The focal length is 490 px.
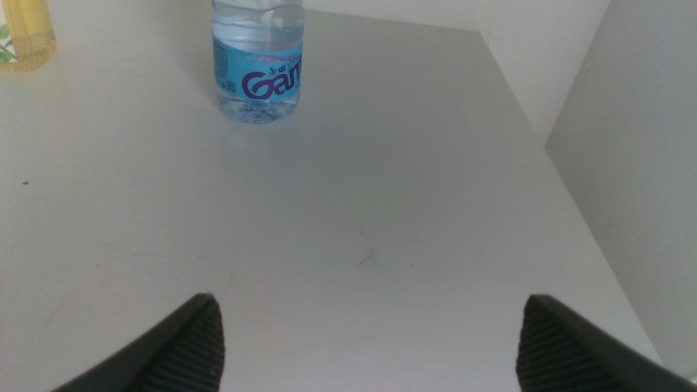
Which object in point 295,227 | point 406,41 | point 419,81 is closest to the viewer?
point 295,227

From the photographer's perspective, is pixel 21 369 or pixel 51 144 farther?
pixel 51 144

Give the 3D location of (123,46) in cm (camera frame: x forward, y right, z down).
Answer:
(47.1, -20.8, -14.6)

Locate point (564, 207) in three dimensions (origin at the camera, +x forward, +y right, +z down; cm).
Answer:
(35.8, 16.2, 0.6)

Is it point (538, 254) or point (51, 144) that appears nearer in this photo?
point (538, 254)

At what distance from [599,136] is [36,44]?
0.59 meters

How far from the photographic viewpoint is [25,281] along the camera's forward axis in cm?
25.1

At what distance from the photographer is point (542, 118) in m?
0.70

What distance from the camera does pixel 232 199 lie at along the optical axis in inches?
12.58

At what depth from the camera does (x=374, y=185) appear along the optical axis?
0.35m

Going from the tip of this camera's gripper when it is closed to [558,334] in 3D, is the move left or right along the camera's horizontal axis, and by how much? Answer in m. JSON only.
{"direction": "right", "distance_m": 0.036}

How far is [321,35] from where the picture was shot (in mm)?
554

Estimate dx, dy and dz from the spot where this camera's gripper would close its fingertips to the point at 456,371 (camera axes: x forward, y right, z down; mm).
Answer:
(121, 49, 52)

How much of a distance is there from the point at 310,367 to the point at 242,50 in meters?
0.22

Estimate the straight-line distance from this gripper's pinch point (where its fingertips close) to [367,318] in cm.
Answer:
14.3

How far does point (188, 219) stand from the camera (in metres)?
0.30

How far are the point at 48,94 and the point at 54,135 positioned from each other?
0.06 m

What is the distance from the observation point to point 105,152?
0.34 meters

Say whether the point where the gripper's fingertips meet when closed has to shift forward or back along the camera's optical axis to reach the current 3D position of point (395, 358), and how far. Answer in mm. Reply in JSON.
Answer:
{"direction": "forward", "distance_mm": 123}

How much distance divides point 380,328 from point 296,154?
162 mm

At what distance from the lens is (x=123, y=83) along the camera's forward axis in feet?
1.37

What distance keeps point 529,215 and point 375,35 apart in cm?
31.8

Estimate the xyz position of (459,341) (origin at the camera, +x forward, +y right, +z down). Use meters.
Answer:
(0.254, 0.061, 0.073)

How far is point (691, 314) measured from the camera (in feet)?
1.39

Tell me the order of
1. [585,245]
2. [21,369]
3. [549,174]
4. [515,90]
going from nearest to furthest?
1. [21,369]
2. [585,245]
3. [549,174]
4. [515,90]

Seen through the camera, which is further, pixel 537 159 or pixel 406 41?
pixel 406 41

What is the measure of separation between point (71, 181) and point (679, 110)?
0.51 metres
